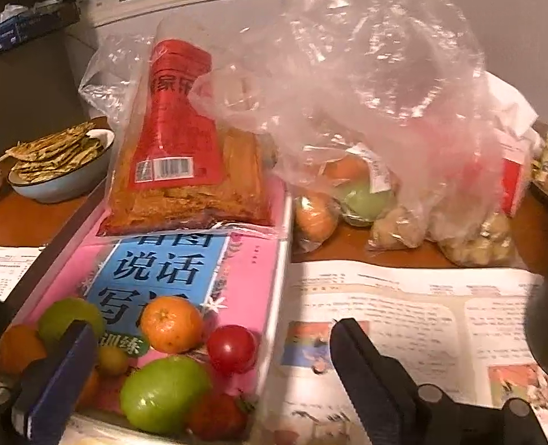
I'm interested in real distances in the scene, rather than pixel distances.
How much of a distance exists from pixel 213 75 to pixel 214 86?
14 mm

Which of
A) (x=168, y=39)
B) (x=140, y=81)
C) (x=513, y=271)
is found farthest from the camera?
(x=140, y=81)

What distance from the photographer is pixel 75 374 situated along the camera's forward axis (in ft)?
0.271

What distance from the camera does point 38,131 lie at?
990 millimetres

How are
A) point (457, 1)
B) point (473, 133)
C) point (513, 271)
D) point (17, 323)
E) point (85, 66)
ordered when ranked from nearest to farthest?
point (473, 133), point (17, 323), point (513, 271), point (457, 1), point (85, 66)

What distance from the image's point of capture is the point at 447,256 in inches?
11.54

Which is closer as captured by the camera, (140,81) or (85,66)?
(140,81)

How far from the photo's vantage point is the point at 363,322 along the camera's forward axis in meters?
0.244

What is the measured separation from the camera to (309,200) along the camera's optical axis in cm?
31.3

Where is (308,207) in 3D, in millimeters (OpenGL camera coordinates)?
(31, 13, -310)

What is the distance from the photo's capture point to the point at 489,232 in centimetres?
26.7

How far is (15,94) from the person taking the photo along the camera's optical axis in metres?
0.849

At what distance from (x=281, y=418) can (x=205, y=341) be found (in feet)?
0.254

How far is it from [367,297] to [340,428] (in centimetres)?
10.7

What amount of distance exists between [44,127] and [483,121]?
1.296 m

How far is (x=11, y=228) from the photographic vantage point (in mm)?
385

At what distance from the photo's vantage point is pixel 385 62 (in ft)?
0.768

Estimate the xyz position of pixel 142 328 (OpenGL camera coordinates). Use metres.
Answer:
(-0.087, -0.072, -0.214)

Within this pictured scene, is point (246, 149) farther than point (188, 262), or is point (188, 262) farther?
point (246, 149)

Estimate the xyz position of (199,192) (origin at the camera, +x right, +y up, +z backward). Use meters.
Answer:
(-0.069, 0.028, -0.315)

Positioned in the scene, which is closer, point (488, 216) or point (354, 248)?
point (488, 216)

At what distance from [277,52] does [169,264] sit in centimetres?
21.2

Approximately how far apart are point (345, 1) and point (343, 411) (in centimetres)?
30.3
